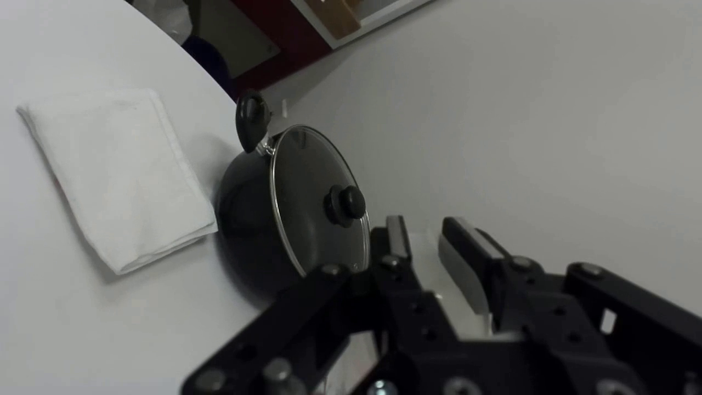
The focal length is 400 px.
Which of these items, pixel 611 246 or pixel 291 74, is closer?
pixel 611 246

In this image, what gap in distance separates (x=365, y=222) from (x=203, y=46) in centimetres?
87.4

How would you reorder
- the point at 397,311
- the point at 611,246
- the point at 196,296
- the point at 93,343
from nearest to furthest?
the point at 397,311, the point at 93,343, the point at 196,296, the point at 611,246

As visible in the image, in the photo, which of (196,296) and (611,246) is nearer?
(196,296)

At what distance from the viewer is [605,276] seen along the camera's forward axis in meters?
0.118

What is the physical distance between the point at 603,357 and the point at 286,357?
0.215 feet

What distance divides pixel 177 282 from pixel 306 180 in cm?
18.3

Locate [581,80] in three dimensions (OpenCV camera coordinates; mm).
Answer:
(447, -227, 780)

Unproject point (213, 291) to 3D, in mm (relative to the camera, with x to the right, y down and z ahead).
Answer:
(-158, 107, 461)

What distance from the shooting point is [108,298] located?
0.360 m

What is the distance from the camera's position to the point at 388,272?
122mm

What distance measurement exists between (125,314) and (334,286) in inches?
13.19

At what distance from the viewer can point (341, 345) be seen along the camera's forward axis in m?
0.124

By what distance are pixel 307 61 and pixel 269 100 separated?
6.16 inches

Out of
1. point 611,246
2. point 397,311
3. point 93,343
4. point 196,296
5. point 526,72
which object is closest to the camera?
point 397,311

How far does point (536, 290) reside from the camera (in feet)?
0.346

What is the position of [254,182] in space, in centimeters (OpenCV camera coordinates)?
(-11.0, -1.7, 46.0)

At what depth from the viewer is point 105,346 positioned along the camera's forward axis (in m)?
0.346

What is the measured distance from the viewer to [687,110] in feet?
2.253

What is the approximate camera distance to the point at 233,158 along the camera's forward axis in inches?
21.69

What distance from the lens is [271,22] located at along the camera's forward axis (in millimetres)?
1000

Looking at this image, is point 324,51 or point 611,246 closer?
point 611,246

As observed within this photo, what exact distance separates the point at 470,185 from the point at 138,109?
63.2cm
